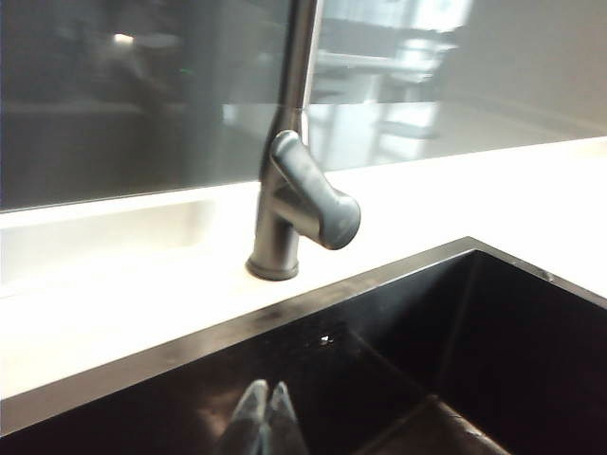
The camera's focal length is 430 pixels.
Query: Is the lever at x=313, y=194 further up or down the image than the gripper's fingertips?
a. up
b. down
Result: a
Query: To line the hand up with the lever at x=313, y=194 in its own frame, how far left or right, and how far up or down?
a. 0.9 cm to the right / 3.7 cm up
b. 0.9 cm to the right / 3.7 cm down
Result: b
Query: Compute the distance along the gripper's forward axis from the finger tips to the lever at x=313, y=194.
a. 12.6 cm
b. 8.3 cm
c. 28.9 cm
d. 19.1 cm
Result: d
